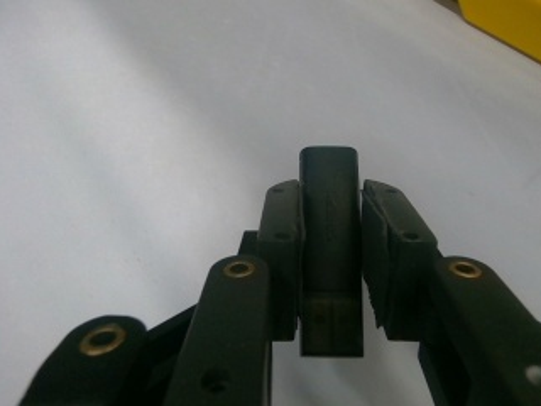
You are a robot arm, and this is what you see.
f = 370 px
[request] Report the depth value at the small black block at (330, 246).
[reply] approximately 9.0 cm
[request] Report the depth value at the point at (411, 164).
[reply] approximately 14.2 cm
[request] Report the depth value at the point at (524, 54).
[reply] approximately 16.8 cm
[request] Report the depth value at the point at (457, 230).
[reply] approximately 12.6 cm
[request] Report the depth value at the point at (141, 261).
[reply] approximately 13.1 cm
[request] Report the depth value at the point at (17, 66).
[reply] approximately 18.8 cm
